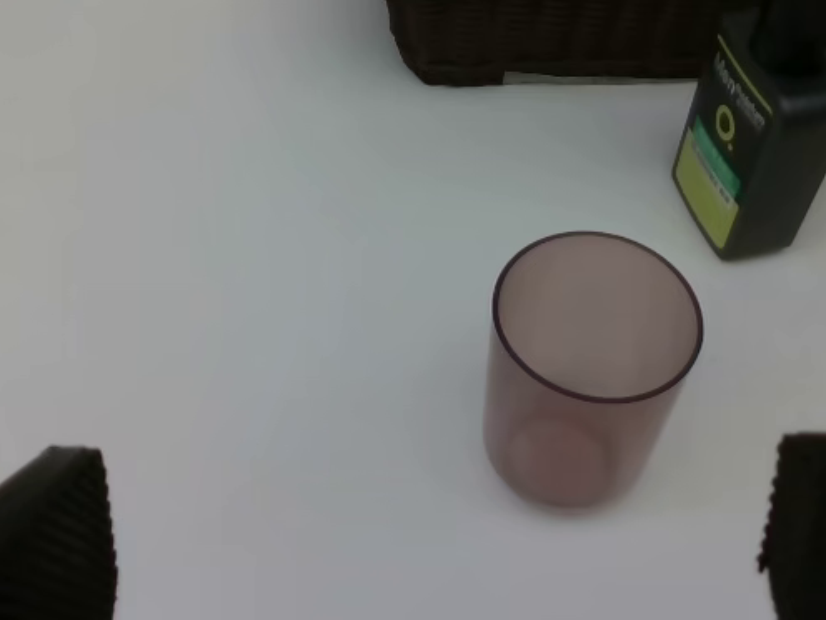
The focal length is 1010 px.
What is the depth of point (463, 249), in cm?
46.4
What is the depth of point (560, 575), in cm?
36.4
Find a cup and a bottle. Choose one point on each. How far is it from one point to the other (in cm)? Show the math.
Cup: pixel (597, 320), depth ~ 37.9 cm
Bottle: pixel (775, 104), depth ~ 39.1 cm
Offset in the image plane ~ 10.8 cm
Depth offset = 39.1 - 37.9 = 1.2 cm
Total distance = sqrt(offset in the image plane**2 + depth offset**2) = sqrt(10.8**2 + 1.2**2) = 10.9 cm
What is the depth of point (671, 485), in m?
0.389
